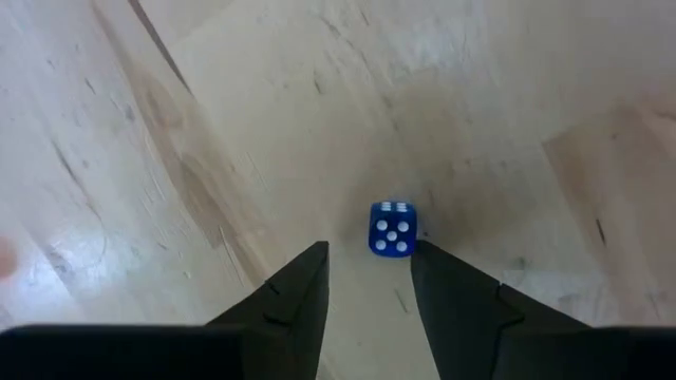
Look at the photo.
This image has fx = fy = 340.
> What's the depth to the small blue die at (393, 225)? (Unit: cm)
10.3 cm
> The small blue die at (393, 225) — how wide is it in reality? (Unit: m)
0.014 m
